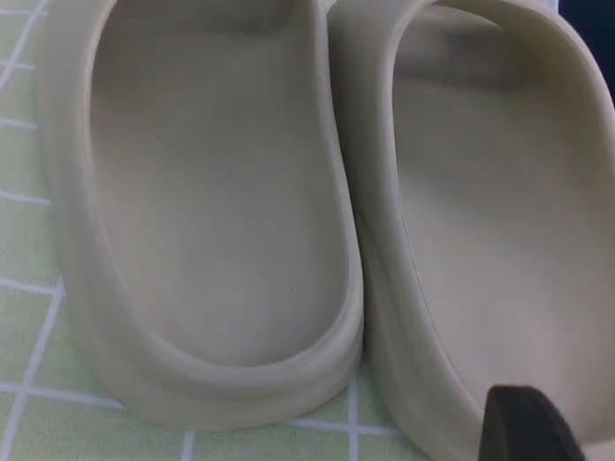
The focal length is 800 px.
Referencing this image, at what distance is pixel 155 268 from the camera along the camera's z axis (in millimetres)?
238

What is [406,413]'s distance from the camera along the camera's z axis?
0.784 feet

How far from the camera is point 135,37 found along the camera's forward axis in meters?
0.283

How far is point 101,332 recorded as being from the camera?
0.711 ft

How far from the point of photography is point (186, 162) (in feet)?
0.872

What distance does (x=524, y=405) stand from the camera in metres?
0.106

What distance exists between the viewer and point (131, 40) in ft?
0.926

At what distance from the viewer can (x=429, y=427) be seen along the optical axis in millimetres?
234

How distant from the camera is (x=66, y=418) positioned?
0.209m

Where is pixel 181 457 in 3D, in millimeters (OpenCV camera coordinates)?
(-35, 62, 218)

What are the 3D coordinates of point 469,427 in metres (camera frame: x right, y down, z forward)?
(0.046, 0.056, 0.223)

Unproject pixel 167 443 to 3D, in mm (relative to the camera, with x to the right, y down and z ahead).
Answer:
(-39, 59, 219)
